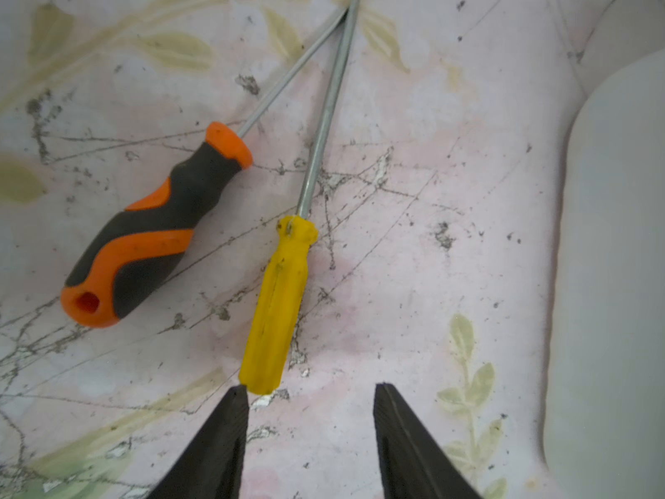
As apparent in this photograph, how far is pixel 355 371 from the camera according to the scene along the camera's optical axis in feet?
0.458

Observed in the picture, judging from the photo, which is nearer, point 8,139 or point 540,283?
point 8,139

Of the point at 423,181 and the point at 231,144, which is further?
the point at 423,181

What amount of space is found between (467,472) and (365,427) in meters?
0.070

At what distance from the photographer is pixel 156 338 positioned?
113 millimetres

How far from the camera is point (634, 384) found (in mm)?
123

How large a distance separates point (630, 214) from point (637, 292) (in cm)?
2.9

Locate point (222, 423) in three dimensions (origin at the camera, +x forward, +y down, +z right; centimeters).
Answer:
(7.5, 4.4, -3.0)

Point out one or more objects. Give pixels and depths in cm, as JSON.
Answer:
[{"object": "plain yellow handle", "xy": [280, 302], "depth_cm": 10.8}, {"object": "black-and-orange grip", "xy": [150, 233], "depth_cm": 8.8}]

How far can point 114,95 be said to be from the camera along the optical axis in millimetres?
99

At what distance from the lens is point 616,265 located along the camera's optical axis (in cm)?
12.8

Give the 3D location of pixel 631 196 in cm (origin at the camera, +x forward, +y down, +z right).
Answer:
(12.1, -2.0, 11.9)

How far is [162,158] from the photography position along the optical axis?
0.348ft

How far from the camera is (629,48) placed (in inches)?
6.29

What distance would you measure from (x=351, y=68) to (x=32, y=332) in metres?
0.165

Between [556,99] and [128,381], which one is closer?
[128,381]

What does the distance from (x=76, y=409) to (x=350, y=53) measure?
18.2 centimetres

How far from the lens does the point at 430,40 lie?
0.427ft
